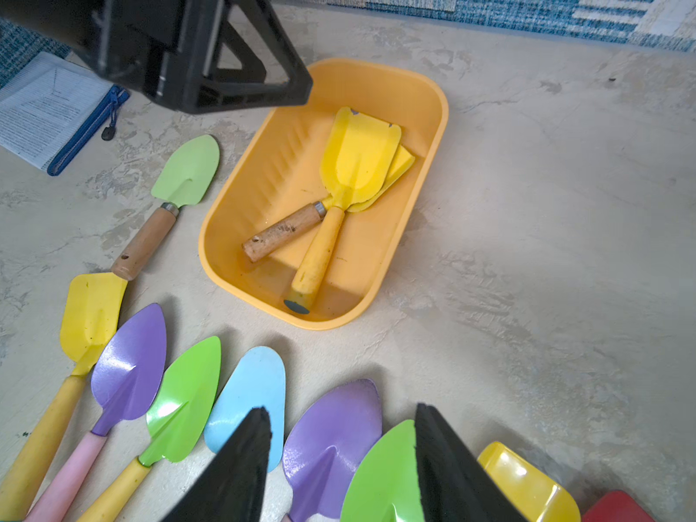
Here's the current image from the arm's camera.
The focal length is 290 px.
Query: Tell me the distance from the viewpoint to the surface at <416, 139>. Measure in centimetres.
Result: ~33.2 centimetres
Query: Which object, the surface at <20, 49> or the surface at <642, 207>, has more distance to the camera?
Result: The surface at <20, 49>
Query: How far does the camera sit from the surface at <565, 224>? Measure in centimetres.
Result: ~29.0 centimetres
Query: How far from the camera would you say the surface at <222, 431> is? Measure in centimetres.
Result: ~25.8 centimetres
Query: Depth to the surface at <69, 380>, please. Measure in centimetres.
Result: ~27.6 centimetres
